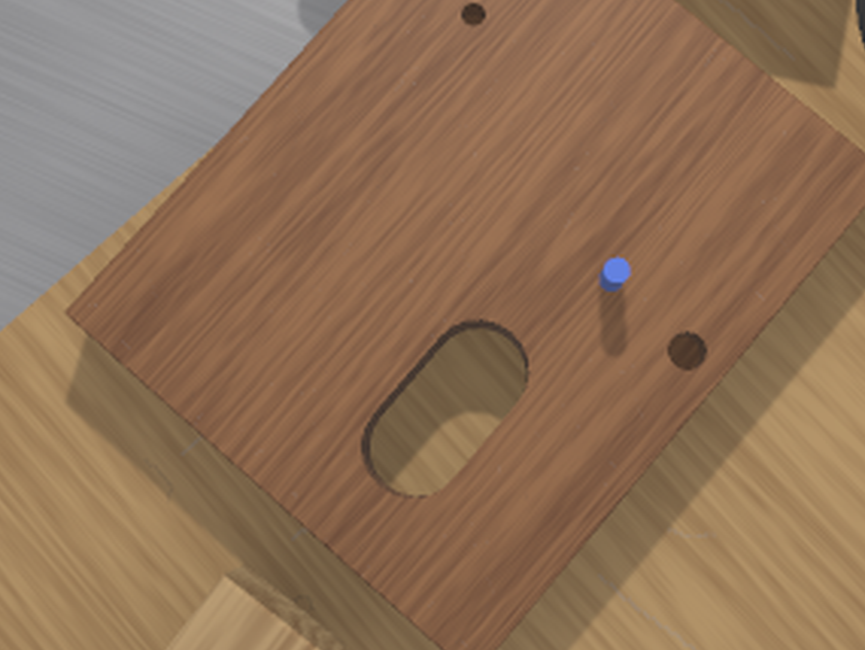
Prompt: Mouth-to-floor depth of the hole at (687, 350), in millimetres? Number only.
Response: 10

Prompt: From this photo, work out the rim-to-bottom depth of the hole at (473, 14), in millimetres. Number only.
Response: 9

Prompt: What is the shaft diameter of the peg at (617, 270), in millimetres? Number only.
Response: 6

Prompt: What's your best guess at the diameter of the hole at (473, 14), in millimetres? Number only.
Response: 6

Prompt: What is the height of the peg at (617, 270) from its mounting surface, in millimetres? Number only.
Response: 15

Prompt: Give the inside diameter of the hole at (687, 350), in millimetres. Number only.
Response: 10

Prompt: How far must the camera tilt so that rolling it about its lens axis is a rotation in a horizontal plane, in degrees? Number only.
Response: 7

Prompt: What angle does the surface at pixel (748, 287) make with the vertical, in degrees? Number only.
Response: 90

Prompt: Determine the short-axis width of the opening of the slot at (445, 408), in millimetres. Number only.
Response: 25

